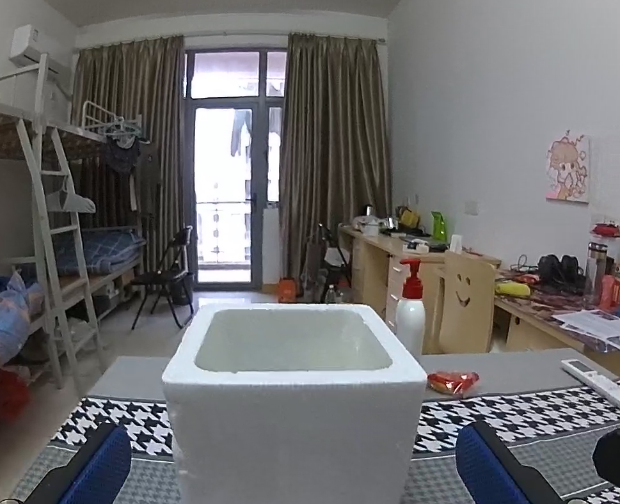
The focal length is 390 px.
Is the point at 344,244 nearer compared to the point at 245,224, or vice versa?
the point at 344,244

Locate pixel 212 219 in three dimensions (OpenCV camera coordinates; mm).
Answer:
(-1020, -353, 4053)

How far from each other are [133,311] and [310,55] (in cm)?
305.7

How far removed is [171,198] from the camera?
147.73 inches

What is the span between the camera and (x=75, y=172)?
358.0 centimetres

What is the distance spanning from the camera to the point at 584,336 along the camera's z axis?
79.2cm

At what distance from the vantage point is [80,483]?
6.7 cm

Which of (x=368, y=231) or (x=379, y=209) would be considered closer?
(x=368, y=231)

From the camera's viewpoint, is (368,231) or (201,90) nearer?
(368,231)

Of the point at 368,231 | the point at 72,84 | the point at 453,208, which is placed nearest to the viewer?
the point at 453,208

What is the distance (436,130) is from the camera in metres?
2.898

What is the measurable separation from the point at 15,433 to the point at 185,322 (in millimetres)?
1800

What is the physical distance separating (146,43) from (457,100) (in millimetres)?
3130

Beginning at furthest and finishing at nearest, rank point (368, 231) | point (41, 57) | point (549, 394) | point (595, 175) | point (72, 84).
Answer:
point (72, 84) → point (368, 231) → point (41, 57) → point (595, 175) → point (549, 394)

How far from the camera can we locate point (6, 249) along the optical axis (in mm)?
2518

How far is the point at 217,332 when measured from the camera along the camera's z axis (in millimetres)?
355

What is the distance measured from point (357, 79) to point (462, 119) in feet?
5.731

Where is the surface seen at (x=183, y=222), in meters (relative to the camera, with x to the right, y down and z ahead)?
(-1.270, -0.323, 3.861)

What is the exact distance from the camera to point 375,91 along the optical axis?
3901mm

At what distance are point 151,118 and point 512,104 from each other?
3.258 m

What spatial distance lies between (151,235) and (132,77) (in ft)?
5.638

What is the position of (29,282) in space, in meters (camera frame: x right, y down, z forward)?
(-1.403, 0.101, 1.610)

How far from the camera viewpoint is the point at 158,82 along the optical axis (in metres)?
3.594
